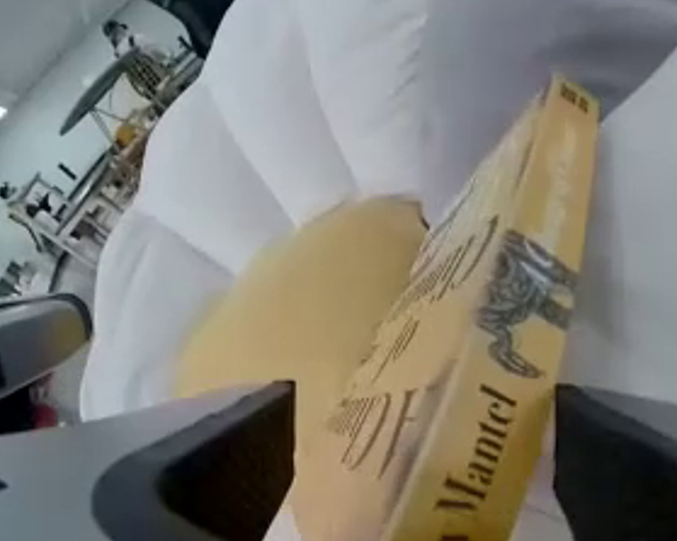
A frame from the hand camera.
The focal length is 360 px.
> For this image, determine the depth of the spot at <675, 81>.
approx. 12.4 centimetres
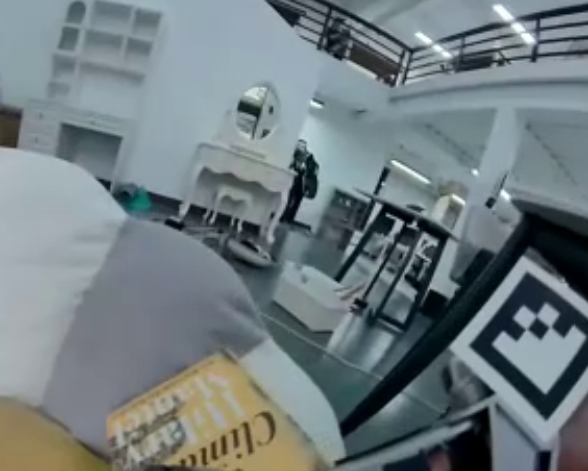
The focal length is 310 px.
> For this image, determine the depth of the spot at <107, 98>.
approx. 263.7 centimetres
